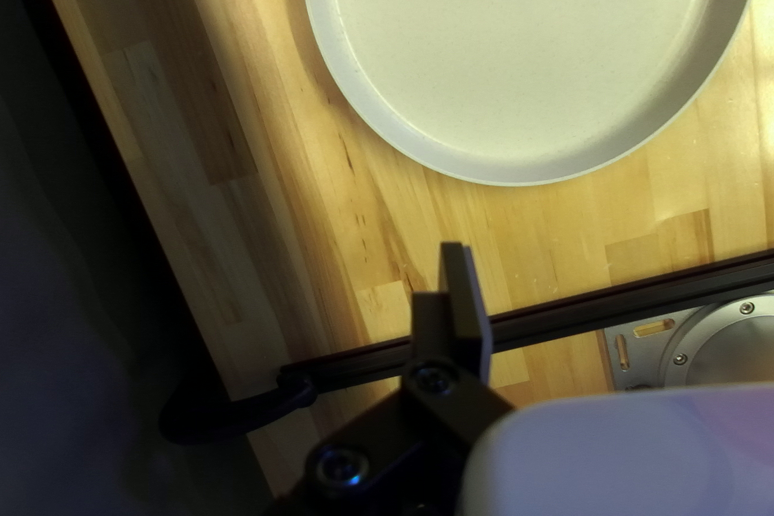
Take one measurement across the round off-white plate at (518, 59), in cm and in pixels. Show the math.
Real size ≈ 22.4 cm
Opposite edges: (328, 67), (715, 67)
Size in the image = 715 - 328 = 387 px
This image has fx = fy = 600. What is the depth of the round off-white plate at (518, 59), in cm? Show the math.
Depth = focal length · real size / size in the image = 600 · 22.4 / 387 = 34.7 cm
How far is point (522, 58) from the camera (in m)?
0.361
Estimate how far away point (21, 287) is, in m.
0.417
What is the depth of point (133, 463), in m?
0.462
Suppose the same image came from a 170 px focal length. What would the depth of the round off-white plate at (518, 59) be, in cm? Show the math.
Depth = focal length · real size / size in the image = 170 · 22.4 / 387 = 9.8 cm
